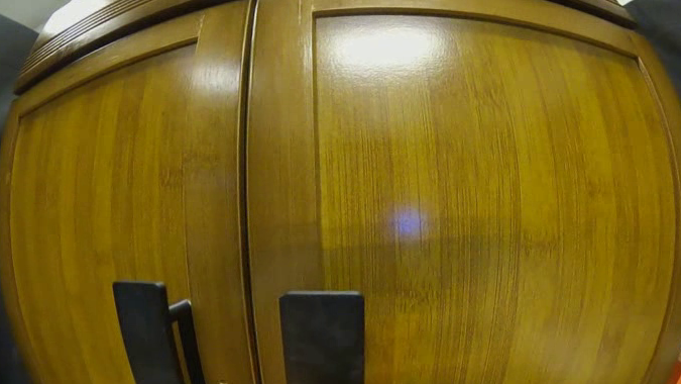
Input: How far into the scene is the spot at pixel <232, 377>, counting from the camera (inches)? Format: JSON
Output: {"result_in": 5.0}
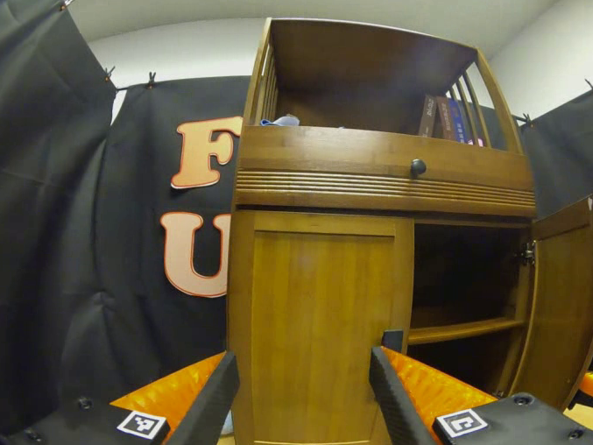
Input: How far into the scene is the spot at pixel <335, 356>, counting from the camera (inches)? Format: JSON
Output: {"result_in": 15.0}
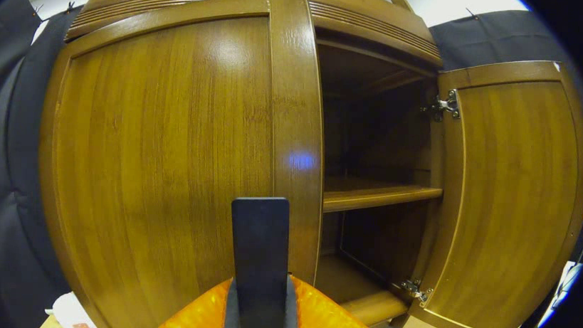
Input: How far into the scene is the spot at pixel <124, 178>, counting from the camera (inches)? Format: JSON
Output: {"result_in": 5.8}
